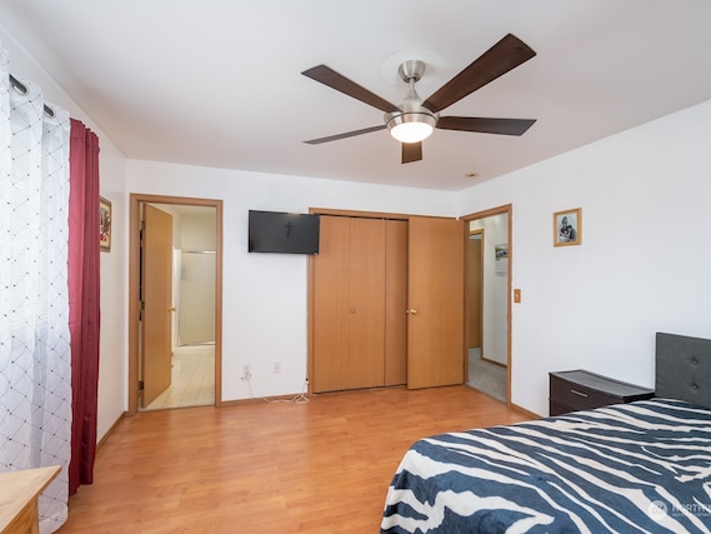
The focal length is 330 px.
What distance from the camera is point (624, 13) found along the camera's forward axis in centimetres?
136

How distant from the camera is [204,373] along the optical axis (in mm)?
4410

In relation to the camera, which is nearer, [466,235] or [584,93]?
[584,93]

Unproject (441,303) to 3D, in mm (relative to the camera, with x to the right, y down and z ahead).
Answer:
(1055, 446, 4103)

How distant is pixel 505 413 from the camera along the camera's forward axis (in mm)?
3332

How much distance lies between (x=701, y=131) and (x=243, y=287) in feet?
12.3

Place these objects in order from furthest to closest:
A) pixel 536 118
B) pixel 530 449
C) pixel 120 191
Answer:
pixel 120 191, pixel 536 118, pixel 530 449

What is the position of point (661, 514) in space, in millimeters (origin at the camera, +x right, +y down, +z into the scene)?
(979, 793, 1090)

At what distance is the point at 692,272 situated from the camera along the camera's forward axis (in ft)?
7.01

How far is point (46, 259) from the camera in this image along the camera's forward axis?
5.18 feet

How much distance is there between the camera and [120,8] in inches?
51.5

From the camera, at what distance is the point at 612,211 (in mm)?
2584

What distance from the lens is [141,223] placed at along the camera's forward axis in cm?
324

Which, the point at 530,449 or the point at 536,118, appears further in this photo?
the point at 536,118

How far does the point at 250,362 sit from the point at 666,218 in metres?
3.66

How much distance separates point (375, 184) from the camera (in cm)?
396

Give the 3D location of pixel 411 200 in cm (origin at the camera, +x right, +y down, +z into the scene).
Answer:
(69, -82, 414)

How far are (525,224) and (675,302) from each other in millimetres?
1354

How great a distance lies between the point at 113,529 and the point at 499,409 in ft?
10.6

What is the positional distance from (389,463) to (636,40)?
2.77m

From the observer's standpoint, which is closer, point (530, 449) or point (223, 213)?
point (530, 449)

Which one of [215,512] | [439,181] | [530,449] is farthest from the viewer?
[439,181]

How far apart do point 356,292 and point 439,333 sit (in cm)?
114
